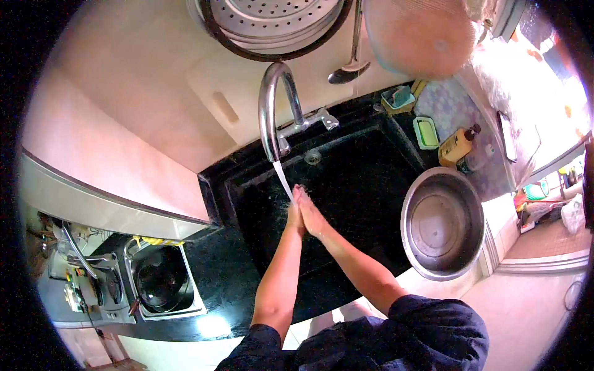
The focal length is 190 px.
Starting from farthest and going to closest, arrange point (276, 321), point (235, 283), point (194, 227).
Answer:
point (235, 283) → point (194, 227) → point (276, 321)

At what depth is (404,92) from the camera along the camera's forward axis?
23.13 inches

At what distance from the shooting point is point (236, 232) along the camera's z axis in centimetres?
58.5

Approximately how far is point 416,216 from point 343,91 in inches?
17.34

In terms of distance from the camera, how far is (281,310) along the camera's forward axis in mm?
339

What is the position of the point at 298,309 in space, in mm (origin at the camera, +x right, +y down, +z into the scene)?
(-30, 372, 479)

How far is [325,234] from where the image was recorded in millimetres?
478

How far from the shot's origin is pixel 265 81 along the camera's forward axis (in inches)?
9.39

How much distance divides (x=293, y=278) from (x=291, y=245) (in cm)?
8.7

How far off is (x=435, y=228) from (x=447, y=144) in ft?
0.958

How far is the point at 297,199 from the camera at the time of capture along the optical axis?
517 millimetres

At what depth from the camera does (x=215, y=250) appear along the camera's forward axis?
22.52 inches

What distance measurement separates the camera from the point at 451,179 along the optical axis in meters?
0.487

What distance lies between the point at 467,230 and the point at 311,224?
513 millimetres

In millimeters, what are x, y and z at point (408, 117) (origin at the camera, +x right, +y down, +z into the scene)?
(419, -285, 686)

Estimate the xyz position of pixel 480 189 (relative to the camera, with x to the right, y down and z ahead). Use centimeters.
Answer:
(55.8, 1.4, 42.8)

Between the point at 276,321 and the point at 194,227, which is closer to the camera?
the point at 276,321

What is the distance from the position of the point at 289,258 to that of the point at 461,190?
57.1 cm

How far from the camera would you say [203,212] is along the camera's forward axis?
0.489 metres

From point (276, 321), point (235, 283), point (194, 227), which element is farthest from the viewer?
point (235, 283)

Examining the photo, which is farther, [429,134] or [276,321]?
[429,134]

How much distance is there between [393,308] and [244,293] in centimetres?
47.0
